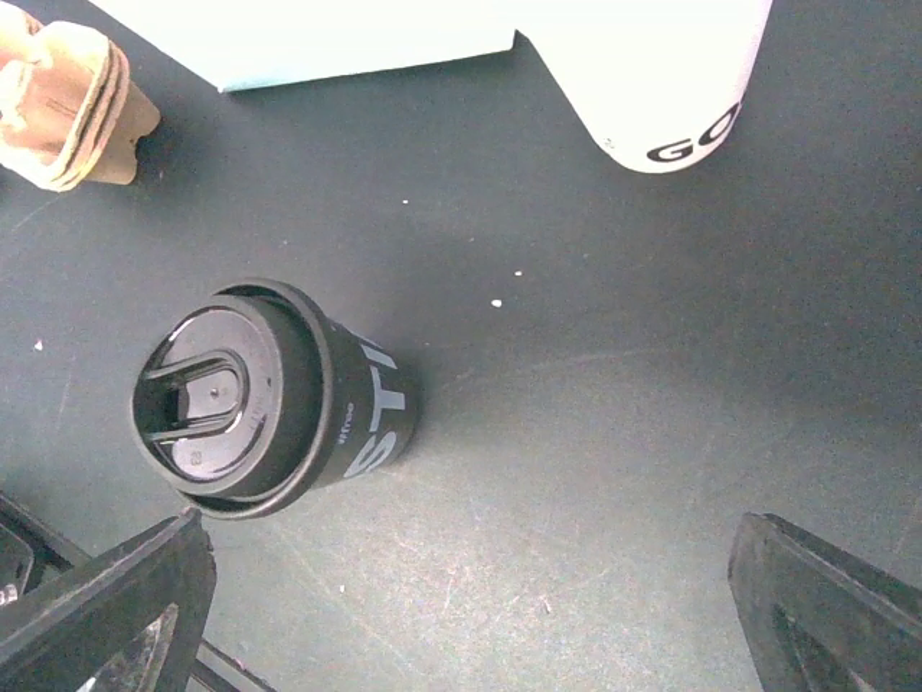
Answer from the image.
Query: Which side of the frame should the arm head for if it wants to touch the black paper cup: left or right?
a: right
b: left
Result: b
Query: Between the black lid and the image centre, which has the larger pixel x-coordinate, the centre or the object?
a: the centre
b: the object
Result: a
Query: Should a rope on the black lid be pulled rightwards to centre it in the frame?
a: no
b: yes
Result: b
Query: Drag the black paper cup horizontally toward the nearest side edge of the frame. Which of its sides is at the front, left or right?
a: right
b: left
Result: b
